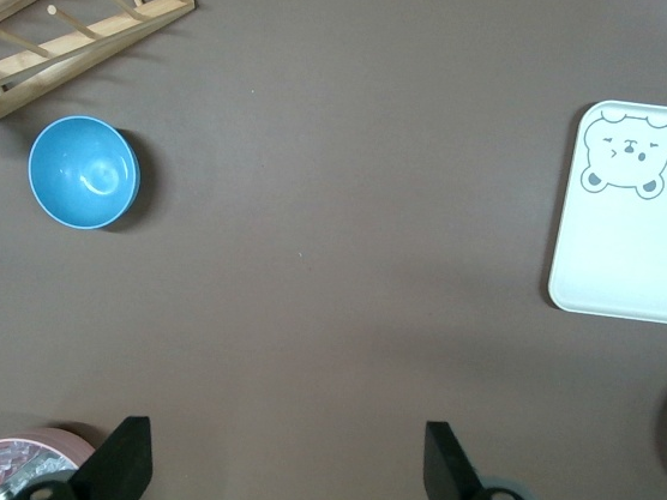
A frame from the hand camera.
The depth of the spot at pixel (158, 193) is 23.9 inches.
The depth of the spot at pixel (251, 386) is 24.9 inches.
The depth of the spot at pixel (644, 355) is 24.6 inches.
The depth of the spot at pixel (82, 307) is 24.5 inches.
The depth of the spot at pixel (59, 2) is 23.3 inches.
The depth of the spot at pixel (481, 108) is 23.5 inches.
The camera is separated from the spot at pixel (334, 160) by 23.7 inches.
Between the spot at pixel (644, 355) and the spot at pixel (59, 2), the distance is 35.1 inches.
